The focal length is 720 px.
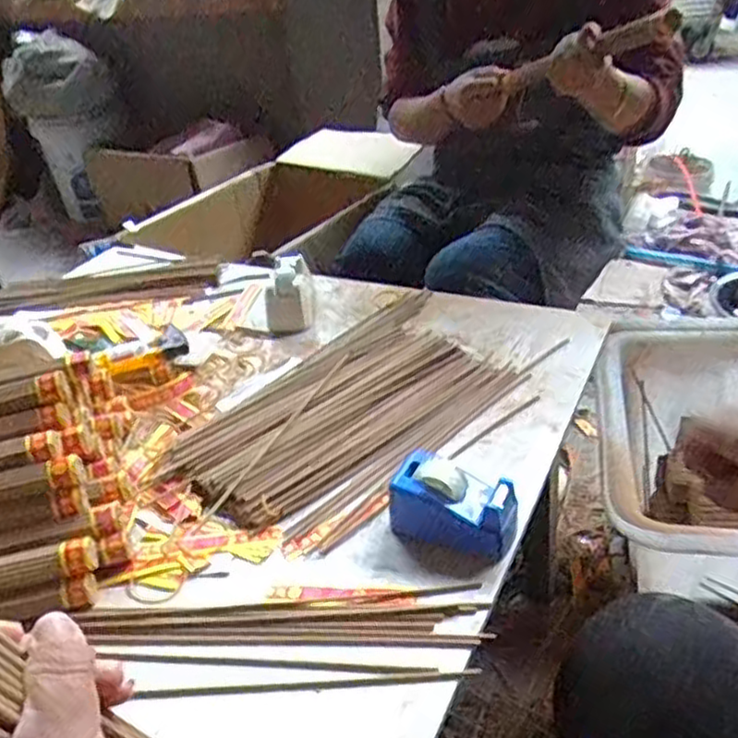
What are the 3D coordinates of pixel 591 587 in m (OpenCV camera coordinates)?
(0.316, 0.311, 1.020)

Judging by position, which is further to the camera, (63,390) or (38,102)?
(38,102)

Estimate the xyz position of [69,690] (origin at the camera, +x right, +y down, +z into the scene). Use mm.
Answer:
(-101, 108, 239)

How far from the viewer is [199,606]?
550 mm

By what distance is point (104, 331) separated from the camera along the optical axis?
899 millimetres

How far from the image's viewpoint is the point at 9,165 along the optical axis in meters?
2.441

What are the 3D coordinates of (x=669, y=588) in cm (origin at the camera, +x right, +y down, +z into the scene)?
(33.5, 24.6, 80.1)

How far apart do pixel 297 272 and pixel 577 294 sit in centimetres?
42.2

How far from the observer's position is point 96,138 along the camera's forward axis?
2.263m

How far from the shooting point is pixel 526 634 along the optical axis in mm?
964

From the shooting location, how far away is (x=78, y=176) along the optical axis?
2.315 metres

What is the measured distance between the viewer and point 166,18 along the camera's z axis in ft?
7.485

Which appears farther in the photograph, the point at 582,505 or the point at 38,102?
the point at 38,102

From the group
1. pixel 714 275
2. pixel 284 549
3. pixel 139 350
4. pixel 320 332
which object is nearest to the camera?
pixel 284 549

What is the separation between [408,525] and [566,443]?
0.770 meters

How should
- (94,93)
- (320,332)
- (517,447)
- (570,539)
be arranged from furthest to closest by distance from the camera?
1. (94,93)
2. (570,539)
3. (320,332)
4. (517,447)

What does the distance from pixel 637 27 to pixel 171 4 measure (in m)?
1.816

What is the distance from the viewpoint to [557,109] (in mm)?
1001

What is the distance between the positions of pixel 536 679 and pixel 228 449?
0.533m

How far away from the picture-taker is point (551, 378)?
2.493 ft

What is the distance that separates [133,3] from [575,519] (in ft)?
6.805

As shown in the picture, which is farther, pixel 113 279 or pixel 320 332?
pixel 113 279

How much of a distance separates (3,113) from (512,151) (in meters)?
1.981
